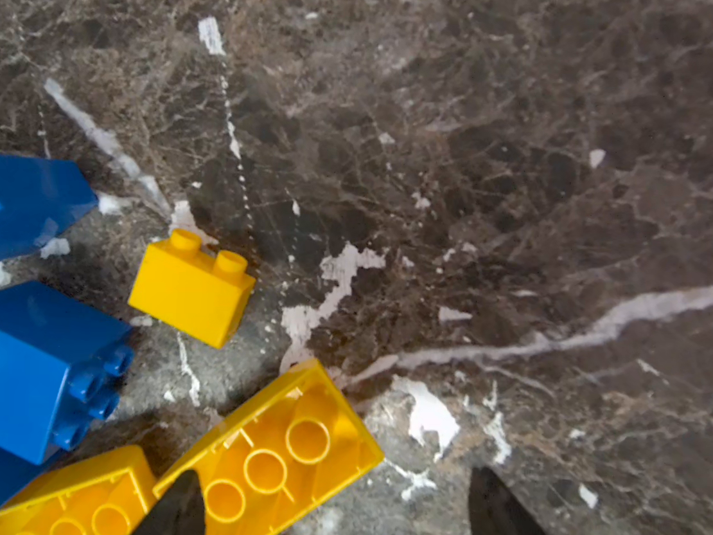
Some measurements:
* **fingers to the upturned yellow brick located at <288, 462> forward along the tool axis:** 2.7 cm.
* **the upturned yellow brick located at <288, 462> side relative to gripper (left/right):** Left.
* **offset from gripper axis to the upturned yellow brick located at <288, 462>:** 1.4 cm to the left and 2.5 cm down.
